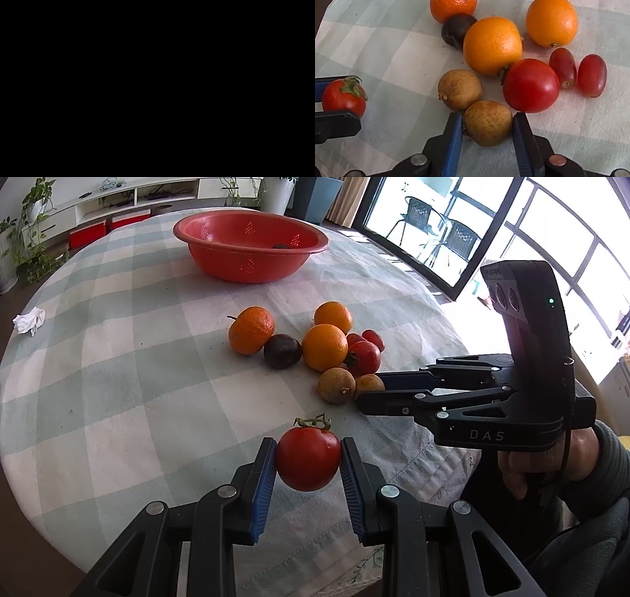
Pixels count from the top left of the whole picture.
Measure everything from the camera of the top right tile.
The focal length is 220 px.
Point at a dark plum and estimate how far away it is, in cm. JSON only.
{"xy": [457, 29], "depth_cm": 16.0}
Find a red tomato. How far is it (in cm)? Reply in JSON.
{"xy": [531, 86], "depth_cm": 11.5}
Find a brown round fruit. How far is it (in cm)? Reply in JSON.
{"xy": [487, 126], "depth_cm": 11.3}
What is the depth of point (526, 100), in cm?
11.6
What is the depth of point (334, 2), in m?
0.29
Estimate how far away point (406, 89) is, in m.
0.17
